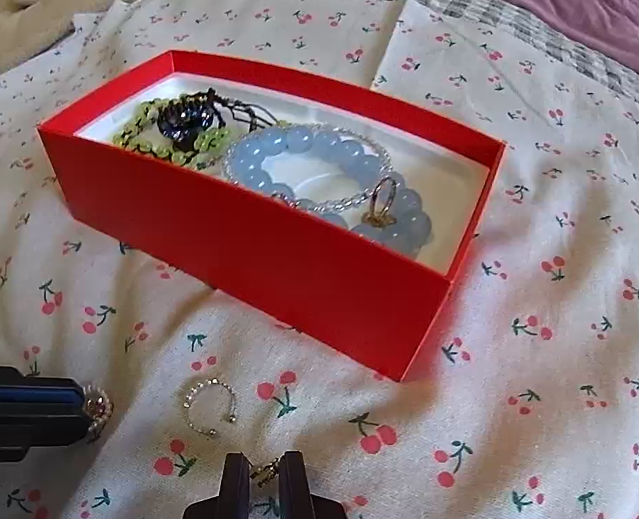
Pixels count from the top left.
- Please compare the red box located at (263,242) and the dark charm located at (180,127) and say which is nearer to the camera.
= red box
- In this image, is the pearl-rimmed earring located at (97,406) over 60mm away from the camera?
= yes
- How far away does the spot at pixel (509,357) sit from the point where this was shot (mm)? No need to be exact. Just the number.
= 153
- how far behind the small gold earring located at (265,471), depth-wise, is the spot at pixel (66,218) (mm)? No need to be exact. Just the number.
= 70
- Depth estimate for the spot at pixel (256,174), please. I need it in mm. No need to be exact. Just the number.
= 154
